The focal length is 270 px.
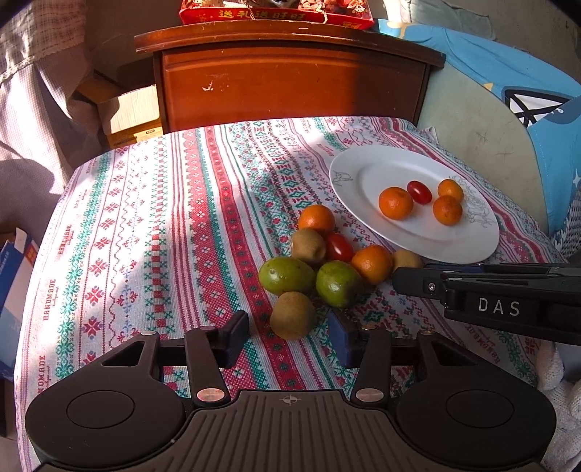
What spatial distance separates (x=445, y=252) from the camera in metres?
0.21

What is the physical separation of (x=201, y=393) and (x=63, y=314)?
0.583ft

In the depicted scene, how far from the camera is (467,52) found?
281 millimetres

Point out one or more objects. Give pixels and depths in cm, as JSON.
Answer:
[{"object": "cherry tomato", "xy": [339, 247], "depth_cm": 20.2}, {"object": "striped tablecloth", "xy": [145, 236], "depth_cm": 20.9}, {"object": "wooden cabinet", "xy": [290, 84], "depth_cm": 34.2}]

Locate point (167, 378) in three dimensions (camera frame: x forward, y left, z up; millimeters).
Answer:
(135, 72, -74)

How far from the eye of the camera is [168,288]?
7.15 inches

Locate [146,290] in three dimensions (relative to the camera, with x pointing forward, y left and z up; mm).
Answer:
(174, 104, -29)

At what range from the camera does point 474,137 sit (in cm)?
33.8

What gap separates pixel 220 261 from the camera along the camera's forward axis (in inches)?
7.95

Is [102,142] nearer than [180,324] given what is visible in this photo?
No

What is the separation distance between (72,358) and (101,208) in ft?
0.55

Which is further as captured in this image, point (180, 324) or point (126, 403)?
point (180, 324)

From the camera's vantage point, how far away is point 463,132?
35.6 cm

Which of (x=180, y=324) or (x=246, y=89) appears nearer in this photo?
(x=180, y=324)

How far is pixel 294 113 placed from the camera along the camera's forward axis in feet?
1.24

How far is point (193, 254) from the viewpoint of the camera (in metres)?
0.20

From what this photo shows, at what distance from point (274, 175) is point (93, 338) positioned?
0.745 ft

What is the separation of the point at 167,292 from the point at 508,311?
20.5cm
